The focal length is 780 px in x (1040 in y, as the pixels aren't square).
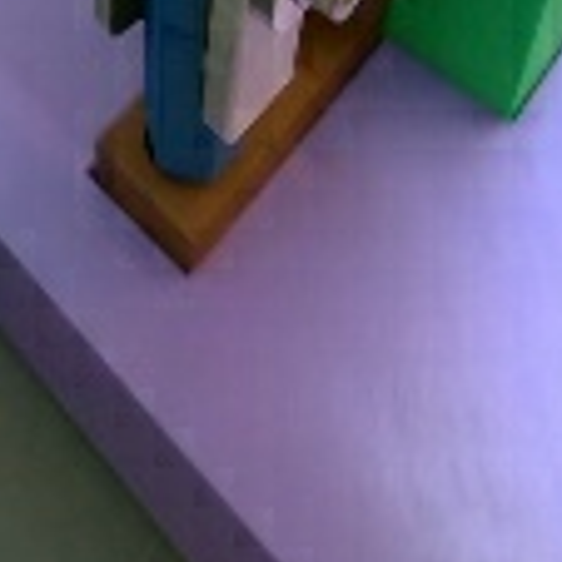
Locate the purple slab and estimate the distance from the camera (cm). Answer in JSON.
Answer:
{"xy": [465, 499], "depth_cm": 15.5}

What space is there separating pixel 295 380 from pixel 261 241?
0.027 m

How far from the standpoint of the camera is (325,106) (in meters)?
0.191

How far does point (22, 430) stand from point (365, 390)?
10.0 cm

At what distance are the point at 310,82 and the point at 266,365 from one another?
5.3cm

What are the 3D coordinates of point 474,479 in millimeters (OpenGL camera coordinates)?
(35, -28, -157)

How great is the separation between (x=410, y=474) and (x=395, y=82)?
78 millimetres

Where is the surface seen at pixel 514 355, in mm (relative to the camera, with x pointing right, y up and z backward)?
(46, -11, -169)

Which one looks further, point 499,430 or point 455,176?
point 455,176

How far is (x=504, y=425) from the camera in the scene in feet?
0.532

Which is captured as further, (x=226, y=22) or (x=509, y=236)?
(x=509, y=236)

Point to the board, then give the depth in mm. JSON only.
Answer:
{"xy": [216, 191], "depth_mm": 170}

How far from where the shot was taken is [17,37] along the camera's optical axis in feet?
0.653

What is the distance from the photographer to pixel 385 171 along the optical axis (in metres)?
0.187

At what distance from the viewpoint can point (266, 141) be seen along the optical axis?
0.178 metres

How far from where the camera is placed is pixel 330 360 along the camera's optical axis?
16.5cm

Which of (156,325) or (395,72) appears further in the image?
(395,72)

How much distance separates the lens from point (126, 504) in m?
0.204

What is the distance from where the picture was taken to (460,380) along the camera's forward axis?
0.166 metres
